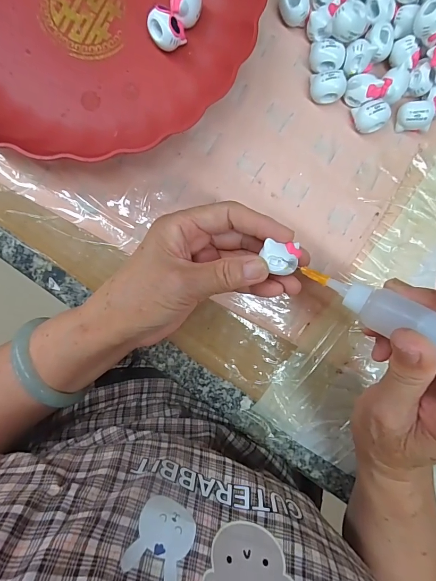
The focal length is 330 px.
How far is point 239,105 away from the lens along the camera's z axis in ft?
0.840

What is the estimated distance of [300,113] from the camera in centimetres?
26.0

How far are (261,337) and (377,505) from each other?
0.463 feet

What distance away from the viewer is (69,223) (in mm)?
249

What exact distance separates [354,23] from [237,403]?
0.989 feet

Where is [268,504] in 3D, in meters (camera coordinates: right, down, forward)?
(0.032, 0.135, 0.204)

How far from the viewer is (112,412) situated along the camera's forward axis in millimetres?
296

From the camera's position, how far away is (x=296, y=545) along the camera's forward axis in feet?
0.624

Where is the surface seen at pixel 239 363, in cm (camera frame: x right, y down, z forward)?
(1.8, 6.1, 27.0)

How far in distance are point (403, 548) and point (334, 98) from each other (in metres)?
0.337

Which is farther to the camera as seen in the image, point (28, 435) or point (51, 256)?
point (28, 435)

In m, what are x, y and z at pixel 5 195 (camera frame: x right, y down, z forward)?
(-0.159, -0.071, 0.244)

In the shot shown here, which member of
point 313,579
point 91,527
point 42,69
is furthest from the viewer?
point 42,69

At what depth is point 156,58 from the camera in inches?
9.70

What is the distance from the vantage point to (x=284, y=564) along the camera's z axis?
0.183 m

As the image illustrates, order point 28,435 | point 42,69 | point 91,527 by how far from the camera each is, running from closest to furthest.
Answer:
point 91,527
point 42,69
point 28,435

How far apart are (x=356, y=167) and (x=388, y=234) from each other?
62 mm

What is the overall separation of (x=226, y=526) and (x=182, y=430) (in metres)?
0.099

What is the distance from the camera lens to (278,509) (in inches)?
8.05

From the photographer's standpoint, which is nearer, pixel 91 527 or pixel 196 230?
pixel 91 527

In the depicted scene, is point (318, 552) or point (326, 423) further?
point (326, 423)

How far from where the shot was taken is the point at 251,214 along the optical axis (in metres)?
0.207

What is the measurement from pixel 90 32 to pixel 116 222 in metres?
0.140
